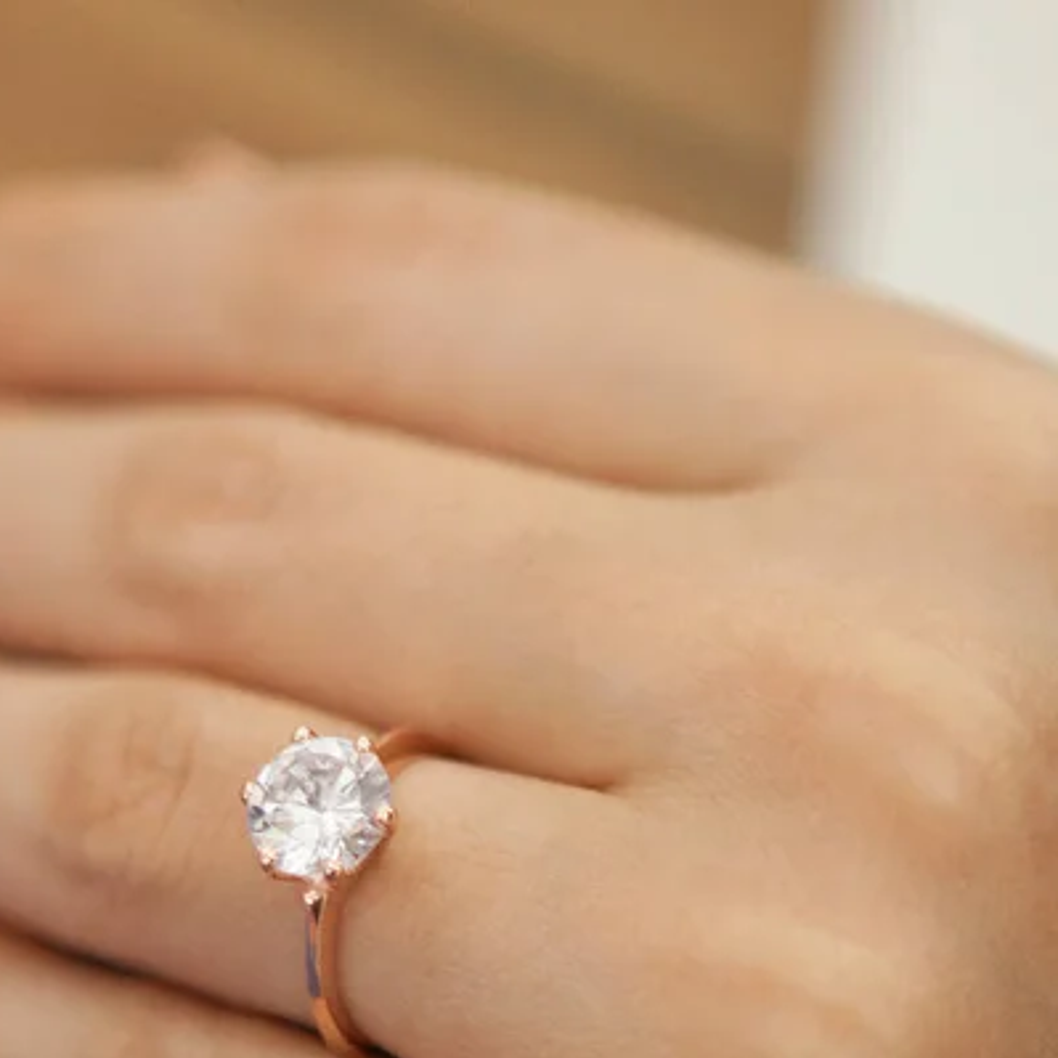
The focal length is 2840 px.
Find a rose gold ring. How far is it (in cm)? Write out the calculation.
Location: (327, 844)
Edge pixels: (324, 1043), (332, 735)
Apparent size = sqrt((332 - 324)**2 + (1043 - 735)**2) = 308 px
Real size ~ 1.8 cm
Depth = focal length * real size / apparent size = 2840 * 1.8 / 308 = 16.6 cm
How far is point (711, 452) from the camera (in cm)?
17.5
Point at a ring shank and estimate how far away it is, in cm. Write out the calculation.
Location: (332, 921)
Edge pixels: (319, 1035), (393, 730)
Apparent size = sqrt((393 - 319)**2 + (1035 - 730)**2) = 314 px
Real size ~ 1.8 cm
Depth = focal length * real size / apparent size = 2840 * 1.8 / 314 = 16.3 cm
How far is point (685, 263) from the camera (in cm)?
18.2
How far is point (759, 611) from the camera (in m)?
0.165
